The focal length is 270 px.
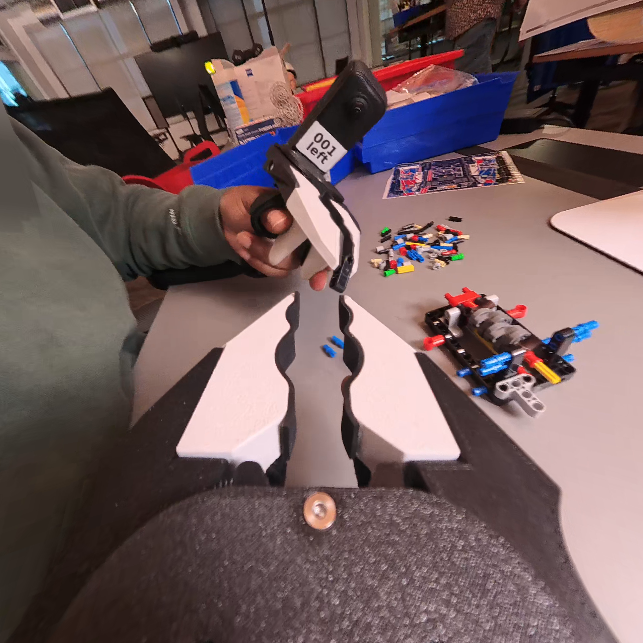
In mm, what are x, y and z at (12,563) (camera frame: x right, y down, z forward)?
(-161, 126, 140)

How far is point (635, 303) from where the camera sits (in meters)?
0.21

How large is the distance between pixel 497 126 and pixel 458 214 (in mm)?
336

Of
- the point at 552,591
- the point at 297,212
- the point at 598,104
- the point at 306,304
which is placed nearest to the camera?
the point at 552,591

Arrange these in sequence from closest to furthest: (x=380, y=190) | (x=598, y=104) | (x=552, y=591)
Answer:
(x=552, y=591) < (x=380, y=190) < (x=598, y=104)

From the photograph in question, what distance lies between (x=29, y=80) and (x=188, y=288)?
699.3 centimetres

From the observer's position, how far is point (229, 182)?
0.56 metres

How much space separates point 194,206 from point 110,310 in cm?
13.6

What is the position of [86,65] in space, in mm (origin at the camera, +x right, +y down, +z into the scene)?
(-3927, -4279, 4503)

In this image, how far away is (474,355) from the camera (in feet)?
0.67

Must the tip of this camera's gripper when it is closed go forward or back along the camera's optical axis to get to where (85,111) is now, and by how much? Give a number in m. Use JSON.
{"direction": "forward", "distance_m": 0.815}

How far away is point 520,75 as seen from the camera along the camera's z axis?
326.0 centimetres

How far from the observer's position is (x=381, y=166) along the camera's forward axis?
55.9cm

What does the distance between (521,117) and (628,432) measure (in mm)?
655

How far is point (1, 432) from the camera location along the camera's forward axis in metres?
0.16

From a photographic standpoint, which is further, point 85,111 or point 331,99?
point 85,111

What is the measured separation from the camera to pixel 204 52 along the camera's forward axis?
418.7cm

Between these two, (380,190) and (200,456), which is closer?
(200,456)

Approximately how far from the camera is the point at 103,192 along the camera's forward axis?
0.32 meters

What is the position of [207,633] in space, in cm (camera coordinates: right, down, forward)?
(-1.6, 4.3, 3.7)

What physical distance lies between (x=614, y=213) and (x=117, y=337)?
524 mm

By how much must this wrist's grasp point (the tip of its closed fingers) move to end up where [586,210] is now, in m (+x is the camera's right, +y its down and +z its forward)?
(0.296, -0.110, 0.149)

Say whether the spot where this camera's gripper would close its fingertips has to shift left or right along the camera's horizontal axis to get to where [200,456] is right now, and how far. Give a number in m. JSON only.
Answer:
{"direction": "left", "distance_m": 0.028}

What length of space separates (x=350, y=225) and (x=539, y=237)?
0.745 feet

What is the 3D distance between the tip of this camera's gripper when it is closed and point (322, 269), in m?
0.06

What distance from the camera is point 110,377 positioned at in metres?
0.24
